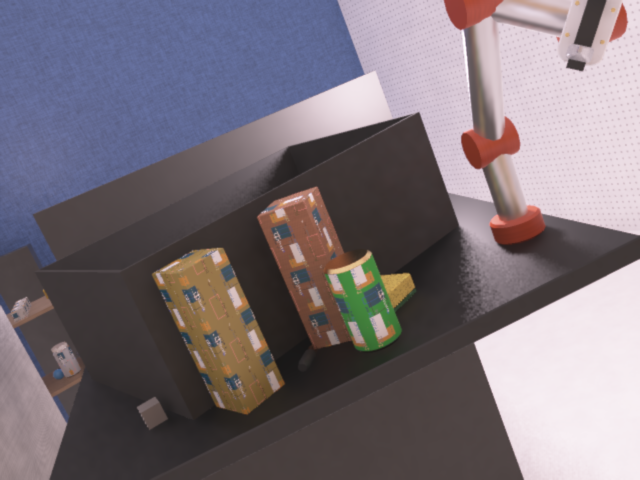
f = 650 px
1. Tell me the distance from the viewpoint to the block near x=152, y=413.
Its depth is about 88.5 cm.
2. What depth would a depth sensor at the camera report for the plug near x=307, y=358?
87.3 cm.
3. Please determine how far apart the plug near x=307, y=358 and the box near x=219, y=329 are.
It comes to 13.9 cm.
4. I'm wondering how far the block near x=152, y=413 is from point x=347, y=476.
I'd say 98.6 cm.
